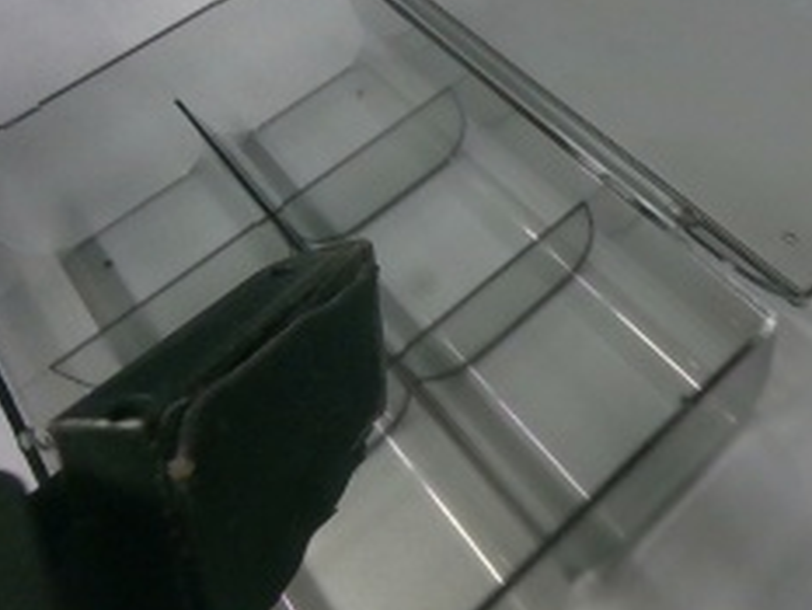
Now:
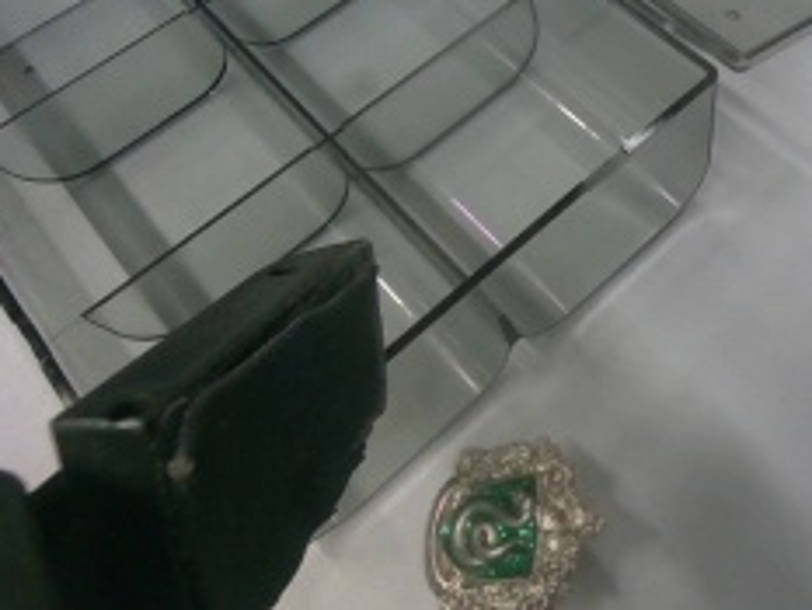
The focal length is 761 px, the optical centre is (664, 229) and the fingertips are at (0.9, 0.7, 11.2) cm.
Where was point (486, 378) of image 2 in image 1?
out of view
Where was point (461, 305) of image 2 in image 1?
[540, 564]
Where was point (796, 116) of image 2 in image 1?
out of view
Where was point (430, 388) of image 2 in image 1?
out of view
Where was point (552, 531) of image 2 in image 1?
out of view
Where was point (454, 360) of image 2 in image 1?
[524, 609]
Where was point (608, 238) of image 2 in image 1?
[673, 466]
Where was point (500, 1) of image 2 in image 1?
[558, 209]
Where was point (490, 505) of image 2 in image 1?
out of view
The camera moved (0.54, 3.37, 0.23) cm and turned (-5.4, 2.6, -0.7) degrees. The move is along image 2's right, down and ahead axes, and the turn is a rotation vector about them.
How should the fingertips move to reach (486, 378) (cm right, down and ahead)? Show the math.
Match in image 1: out of view, so can't triangulate
Depth ≈ 16.1 cm
Right of the camera = (x - centre x) × depth / focal length = (486 - 664) × 16.1 / 761 = -3.8 cm
Down from the camera = (y - centre y) × depth / focal length = (378 - 229) × 16.1 / 761 = 3.2 cm
Offset = (right, down, depth) - fingertips = (-3.8, 3.2, 16.1) - (0.9, 0.7, 11.2) = (-4.7, 2.5, 4.9) cm
Between the fingers? no
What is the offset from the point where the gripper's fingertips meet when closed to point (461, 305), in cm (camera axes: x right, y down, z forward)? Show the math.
Match in image 1: (540, 564)
Lens distortion: small
Without the rotation = (540, 564) rotated by (5.4, -2.6, 0.7) degrees = (506, 482)
Shift in y = 482 - 305 = 177 px
Pixels from centre = 482 - 229 = 253 px
Depth = (focal length × move down - pixels from centre × move ahead) / shift = (761 × 3.37 - 253 × 0.23) / 177 = (2564.57 - 58.19) / 177 = 2506.38 / 177 = 14.2 cm
Right of the camera = (x - centre x) × depth / focal length = (461 - 664) × 14.2 / 761 = -3.8 cm
Down from the camera = (y - centre y) × depth / focal length = (305 - 229) × 14.2 / 761 = 1.4 cm
Offset = (right, down, depth) - fingertips = (-3.8, 1.4, 14.2) - (0.9, 0.7, 11.2) = (-4.7, 0.7, 3.0) cm
Between the fingers? no
